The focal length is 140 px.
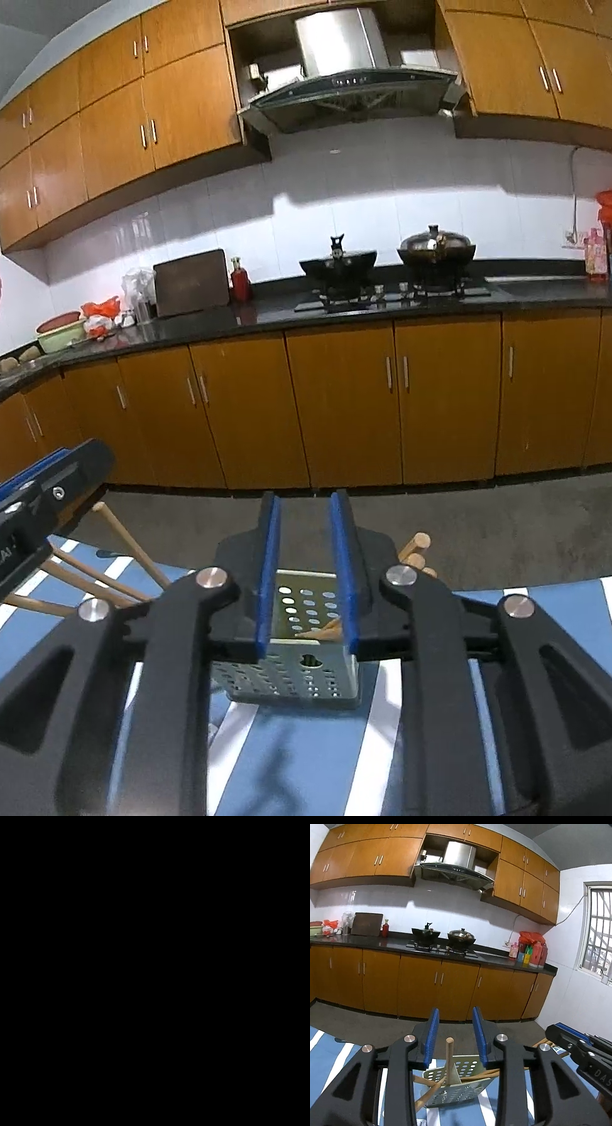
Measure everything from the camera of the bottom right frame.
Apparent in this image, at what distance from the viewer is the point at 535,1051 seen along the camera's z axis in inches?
2.84

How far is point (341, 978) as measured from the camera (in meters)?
1.071

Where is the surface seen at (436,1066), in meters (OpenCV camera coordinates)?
(-0.067, 0.260, 0.343)

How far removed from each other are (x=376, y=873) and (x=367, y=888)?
446mm

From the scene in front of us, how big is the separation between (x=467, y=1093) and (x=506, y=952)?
2.000m

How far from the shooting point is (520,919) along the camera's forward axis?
75.56 inches

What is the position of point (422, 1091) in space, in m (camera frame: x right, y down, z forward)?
(-0.085, 0.265, 0.236)

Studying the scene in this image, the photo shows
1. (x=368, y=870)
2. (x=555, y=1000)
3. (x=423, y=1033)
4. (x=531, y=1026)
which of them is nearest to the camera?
(x=423, y=1033)

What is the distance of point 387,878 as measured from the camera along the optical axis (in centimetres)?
113.9

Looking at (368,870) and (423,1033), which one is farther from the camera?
(368,870)

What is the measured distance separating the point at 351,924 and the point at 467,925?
1.515m

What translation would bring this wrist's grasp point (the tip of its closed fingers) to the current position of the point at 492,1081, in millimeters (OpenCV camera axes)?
(100, 272, 191)

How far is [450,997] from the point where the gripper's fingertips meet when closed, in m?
1.313

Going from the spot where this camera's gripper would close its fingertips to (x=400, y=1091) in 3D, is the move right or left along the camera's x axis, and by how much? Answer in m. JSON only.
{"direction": "left", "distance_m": 0.021}

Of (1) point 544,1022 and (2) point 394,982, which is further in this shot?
(1) point 544,1022

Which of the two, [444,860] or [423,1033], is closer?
[423,1033]

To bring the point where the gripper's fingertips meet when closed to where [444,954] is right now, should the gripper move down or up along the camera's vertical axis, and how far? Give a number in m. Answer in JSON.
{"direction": "up", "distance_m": 0.219}

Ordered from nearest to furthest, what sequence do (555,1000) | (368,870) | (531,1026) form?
(368,870)
(555,1000)
(531,1026)

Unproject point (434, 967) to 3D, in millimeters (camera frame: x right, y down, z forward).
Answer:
(-236, -62, 1285)

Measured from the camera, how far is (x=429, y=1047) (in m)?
0.077

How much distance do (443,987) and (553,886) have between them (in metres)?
2.076

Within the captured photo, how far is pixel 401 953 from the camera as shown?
116.6 centimetres

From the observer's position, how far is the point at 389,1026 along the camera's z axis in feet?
4.054

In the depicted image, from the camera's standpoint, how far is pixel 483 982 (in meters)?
1.454

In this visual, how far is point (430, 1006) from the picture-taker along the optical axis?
1.413m

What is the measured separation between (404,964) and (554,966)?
6.232ft

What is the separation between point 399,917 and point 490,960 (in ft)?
3.945
